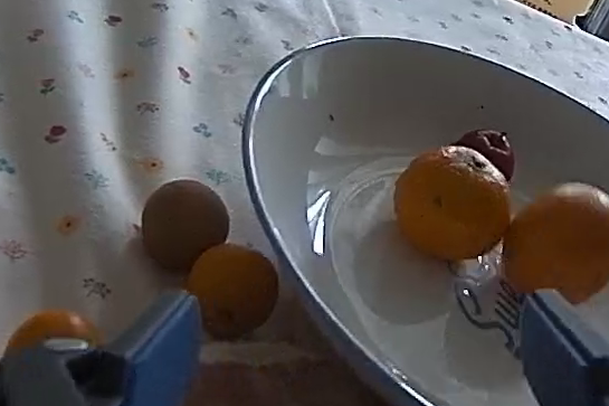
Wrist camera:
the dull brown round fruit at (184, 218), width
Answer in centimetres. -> 2.7 centimetres
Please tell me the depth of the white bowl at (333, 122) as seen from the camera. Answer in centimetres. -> 29.4 centimetres
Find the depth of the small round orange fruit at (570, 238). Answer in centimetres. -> 24.6 centimetres
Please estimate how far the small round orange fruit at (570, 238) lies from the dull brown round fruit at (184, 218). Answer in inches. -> 4.5 inches
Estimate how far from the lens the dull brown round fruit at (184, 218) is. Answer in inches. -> 9.2 inches
